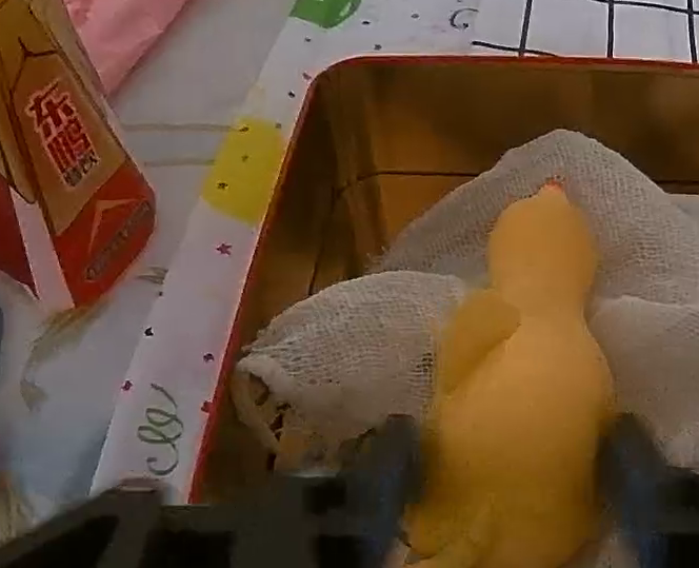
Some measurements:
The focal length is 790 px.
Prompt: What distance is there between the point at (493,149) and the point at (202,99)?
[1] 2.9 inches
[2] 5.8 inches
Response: [2]

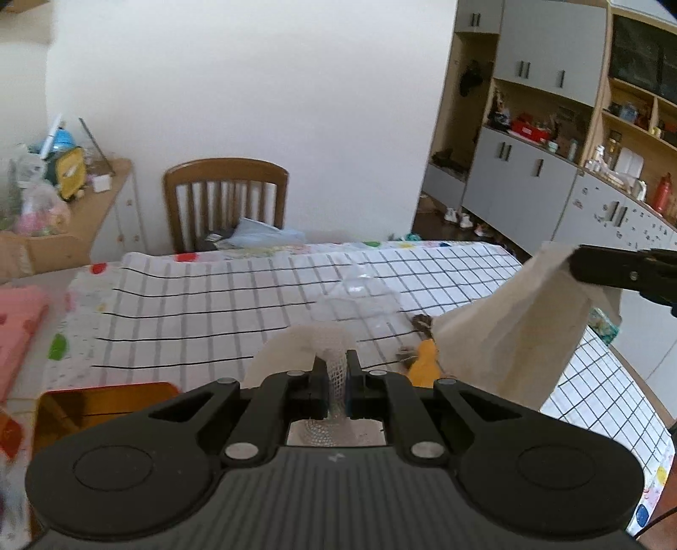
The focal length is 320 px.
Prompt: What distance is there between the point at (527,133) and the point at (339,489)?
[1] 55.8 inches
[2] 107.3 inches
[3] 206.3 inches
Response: [2]

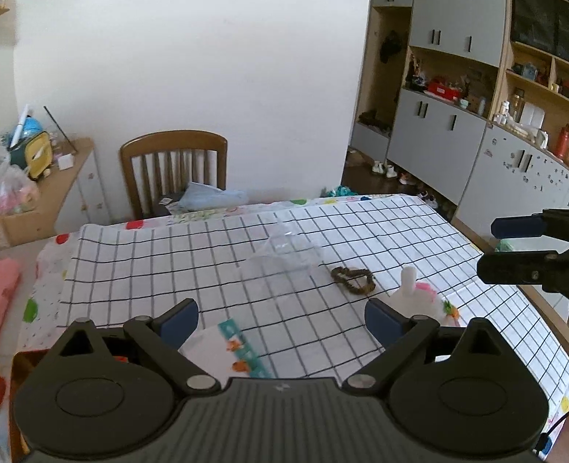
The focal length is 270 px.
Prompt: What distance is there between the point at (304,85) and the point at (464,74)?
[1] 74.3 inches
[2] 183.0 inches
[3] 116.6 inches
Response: [1]

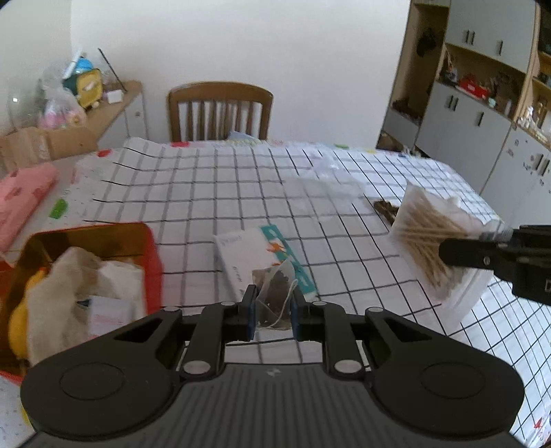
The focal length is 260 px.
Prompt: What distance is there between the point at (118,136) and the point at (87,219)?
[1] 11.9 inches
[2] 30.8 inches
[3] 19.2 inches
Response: [3]

